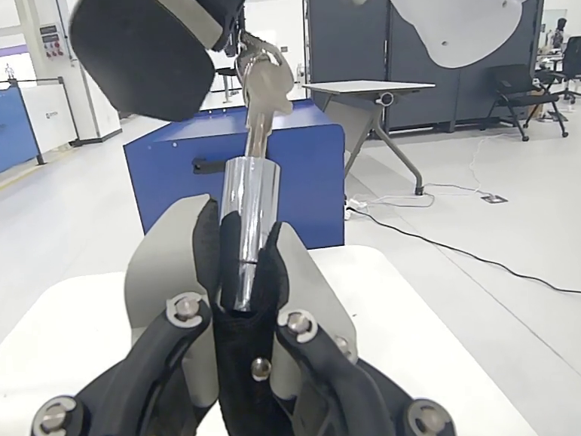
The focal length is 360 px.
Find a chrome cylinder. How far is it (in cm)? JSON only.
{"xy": [252, 181], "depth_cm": 11.9}
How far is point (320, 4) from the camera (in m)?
3.952
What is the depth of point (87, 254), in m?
2.206
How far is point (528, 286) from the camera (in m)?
1.465
